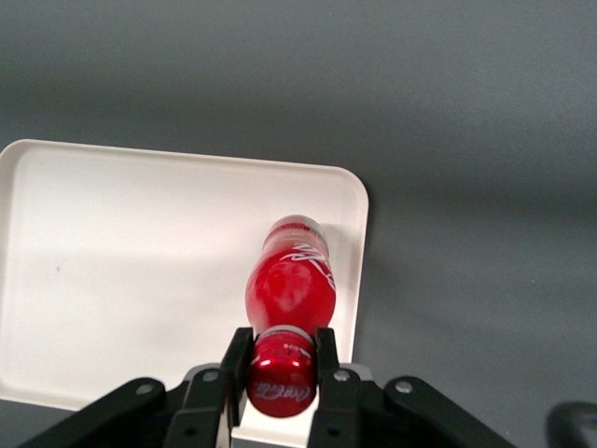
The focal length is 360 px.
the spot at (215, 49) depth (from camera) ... 35.5cm
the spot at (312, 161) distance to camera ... 34.7cm
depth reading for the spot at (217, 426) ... 9.4cm
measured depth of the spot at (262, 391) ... 12.3cm
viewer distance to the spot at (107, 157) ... 36.2cm
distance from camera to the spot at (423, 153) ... 33.9cm
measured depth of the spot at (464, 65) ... 33.6cm
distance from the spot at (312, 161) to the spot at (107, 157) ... 20.8cm
